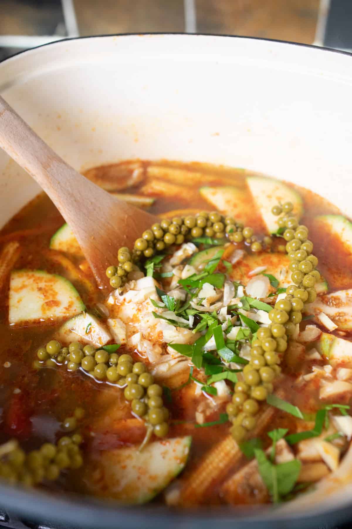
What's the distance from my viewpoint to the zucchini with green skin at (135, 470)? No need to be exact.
~31 cm

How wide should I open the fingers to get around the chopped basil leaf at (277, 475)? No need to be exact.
~2 cm

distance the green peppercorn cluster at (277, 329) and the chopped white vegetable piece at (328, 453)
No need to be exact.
~6 cm

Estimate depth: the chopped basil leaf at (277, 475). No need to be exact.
~30 cm

